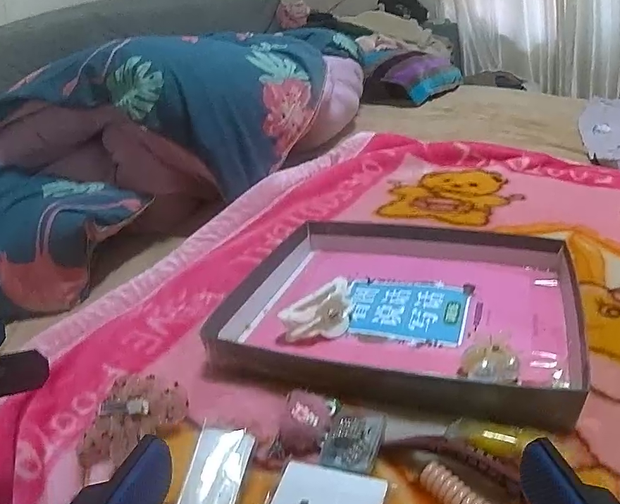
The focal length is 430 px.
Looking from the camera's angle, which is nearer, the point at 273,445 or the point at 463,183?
the point at 273,445

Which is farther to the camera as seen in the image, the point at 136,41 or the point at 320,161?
the point at 320,161

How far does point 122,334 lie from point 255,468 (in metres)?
0.247

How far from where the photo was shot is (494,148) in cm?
73.4

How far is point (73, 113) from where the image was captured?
23.37 inches

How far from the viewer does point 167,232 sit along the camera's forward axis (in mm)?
714

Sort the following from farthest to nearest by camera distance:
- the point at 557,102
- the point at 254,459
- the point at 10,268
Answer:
1. the point at 557,102
2. the point at 10,268
3. the point at 254,459

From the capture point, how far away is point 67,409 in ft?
1.145

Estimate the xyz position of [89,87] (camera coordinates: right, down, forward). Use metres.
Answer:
(-0.338, -0.264, 0.572)

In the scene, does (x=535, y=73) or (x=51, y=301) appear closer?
(x=51, y=301)

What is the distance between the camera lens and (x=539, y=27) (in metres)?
2.138

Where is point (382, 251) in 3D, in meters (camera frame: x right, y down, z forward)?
(0.083, -0.001, 0.496)

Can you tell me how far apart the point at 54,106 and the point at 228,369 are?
1.732 ft

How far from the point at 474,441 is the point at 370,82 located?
1315 millimetres

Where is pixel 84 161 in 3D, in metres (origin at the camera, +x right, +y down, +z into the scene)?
(-0.400, -0.173, 0.685)

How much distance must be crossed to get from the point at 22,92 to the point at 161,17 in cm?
117.3

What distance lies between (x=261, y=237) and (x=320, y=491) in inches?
15.91

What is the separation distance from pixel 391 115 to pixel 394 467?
1.139 metres

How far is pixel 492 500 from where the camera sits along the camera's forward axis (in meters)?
0.210

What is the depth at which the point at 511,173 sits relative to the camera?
670mm

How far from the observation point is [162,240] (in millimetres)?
692

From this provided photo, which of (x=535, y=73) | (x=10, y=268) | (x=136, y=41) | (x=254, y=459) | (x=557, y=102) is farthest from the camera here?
(x=535, y=73)

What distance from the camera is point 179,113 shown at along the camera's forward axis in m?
0.589
